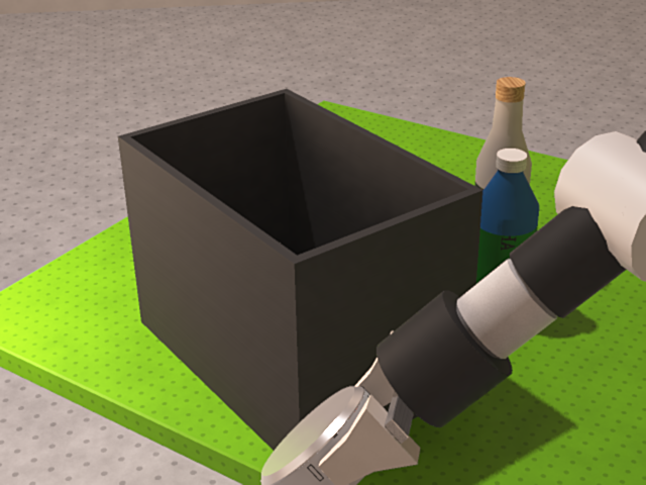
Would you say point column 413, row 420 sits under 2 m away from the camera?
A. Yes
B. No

A

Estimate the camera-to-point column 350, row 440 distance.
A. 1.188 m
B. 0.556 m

B

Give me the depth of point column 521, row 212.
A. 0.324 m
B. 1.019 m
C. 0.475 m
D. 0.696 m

B

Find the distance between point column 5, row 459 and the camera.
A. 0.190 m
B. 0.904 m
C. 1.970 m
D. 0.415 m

C

